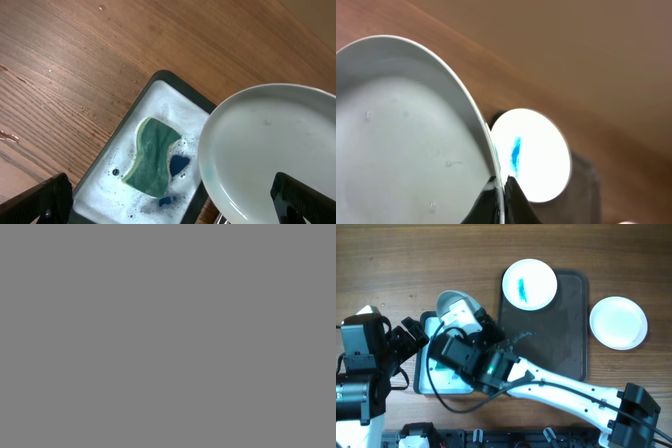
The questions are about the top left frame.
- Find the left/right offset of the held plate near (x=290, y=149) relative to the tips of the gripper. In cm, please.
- 12.5 centimeters to the right
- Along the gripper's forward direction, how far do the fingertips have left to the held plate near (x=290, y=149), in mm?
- 102 millimeters
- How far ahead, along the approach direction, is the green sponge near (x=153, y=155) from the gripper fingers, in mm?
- 189 millimeters
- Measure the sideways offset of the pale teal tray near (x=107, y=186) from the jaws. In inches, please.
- 4.0 inches to the left
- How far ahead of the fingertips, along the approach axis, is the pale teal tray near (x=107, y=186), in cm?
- 16.2 centimeters
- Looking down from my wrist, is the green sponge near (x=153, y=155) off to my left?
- Yes
